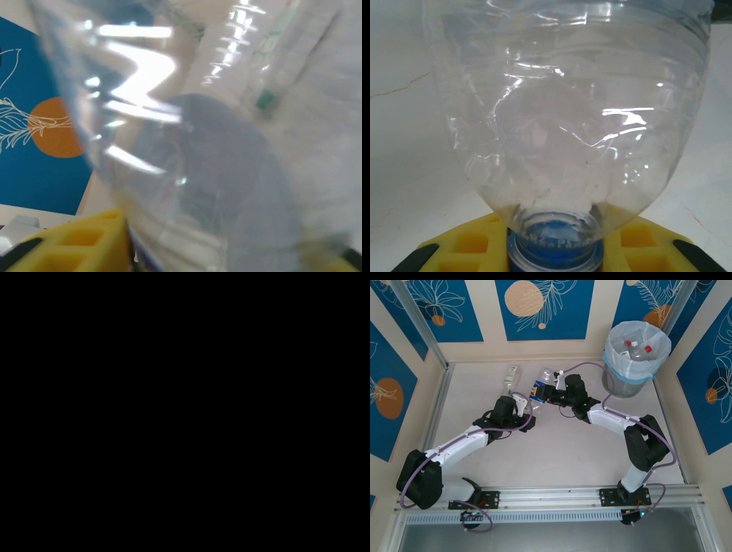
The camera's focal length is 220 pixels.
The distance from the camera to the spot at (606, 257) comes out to 2.4 in.
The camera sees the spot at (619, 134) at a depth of 10.6 in.
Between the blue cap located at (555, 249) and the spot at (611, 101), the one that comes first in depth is the blue cap located at (555, 249).
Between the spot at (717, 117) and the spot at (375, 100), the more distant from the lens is the spot at (717, 117).
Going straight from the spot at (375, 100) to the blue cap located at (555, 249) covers 9.2 in.
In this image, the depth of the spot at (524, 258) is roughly 2.4 in.
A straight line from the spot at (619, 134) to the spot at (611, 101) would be 1.7 in long.
